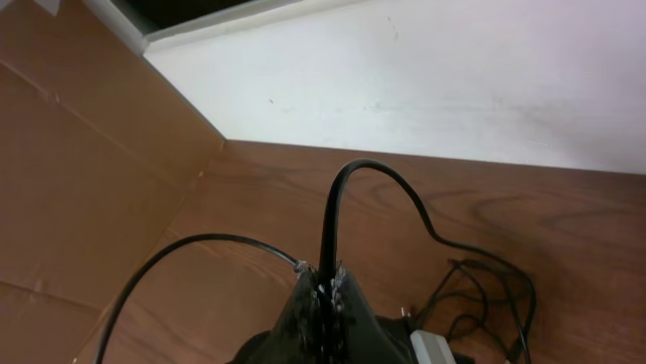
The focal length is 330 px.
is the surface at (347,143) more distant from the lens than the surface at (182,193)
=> No.
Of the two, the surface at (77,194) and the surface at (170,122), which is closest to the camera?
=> The surface at (77,194).
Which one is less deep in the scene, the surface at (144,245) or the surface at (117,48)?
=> The surface at (117,48).
